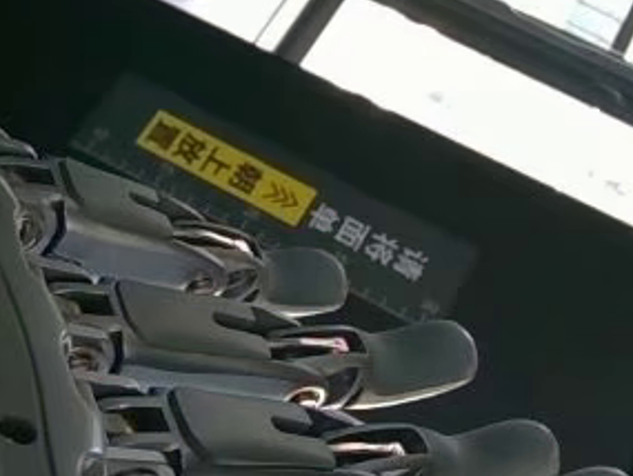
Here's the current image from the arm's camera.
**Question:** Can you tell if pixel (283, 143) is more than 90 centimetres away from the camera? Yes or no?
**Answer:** no

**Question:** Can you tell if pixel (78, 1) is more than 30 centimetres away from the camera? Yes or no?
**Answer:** yes

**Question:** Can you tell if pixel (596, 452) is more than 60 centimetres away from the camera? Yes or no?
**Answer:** no

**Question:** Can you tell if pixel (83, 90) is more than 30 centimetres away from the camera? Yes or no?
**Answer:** yes

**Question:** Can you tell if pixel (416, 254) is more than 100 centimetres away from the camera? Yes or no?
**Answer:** no

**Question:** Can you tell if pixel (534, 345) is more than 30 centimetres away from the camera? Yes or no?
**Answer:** yes

